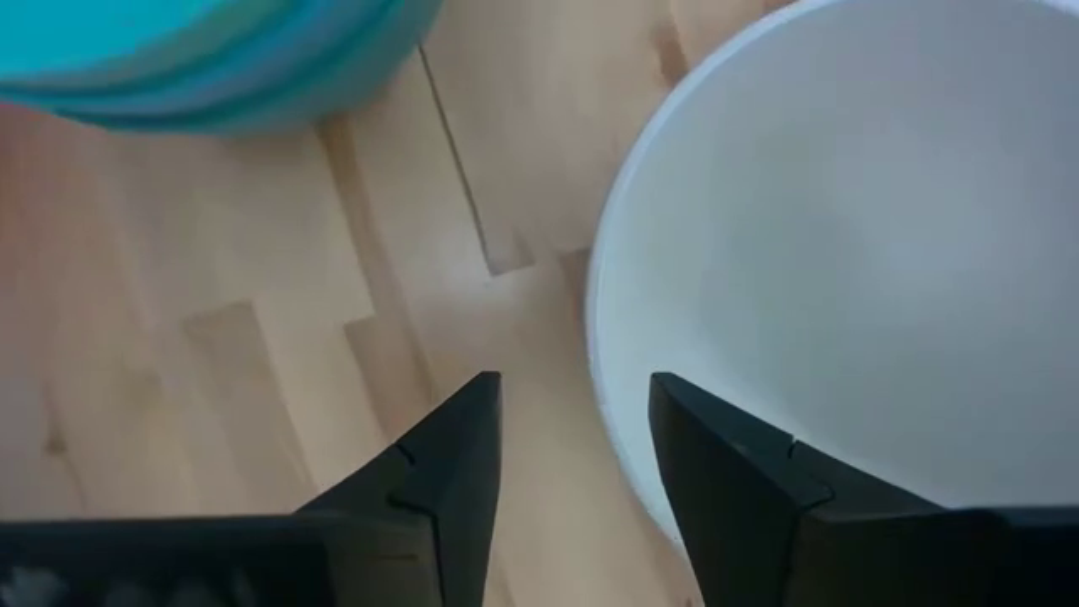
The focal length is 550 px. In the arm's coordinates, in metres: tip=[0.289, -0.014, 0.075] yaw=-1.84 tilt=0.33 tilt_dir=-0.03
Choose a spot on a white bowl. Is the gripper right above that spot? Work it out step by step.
White bowl: at (852, 253)
Spot straight below the gripper: (587, 378)
Error right in the picture ~ 0.089 m
Error up in the picture ~ 0.031 m
Picture right, in the arm's axes = (cos(yaw), sin(yaw)) = (cos(-1.84), sin(-1.84)) = (-0.266, -0.964)
Picture up, in the arm's axes = (-sin(yaw), cos(yaw)) = (0.964, -0.266)
Move = error right * picture right + error up * picture up = 0.089 * (-0.266, -0.964) + 0.031 * (0.964, -0.266) = (0.006, -0.094) m
Target = tip + move = (0.289, -0.014) + (0.006, -0.094) = (0.295, -0.108) m
Distance to move = sqrt(0.006**2 + (-0.094)**2) = 0.094 m
Lined up (within 0.02 m)? 0.094 >= 0.02, so no
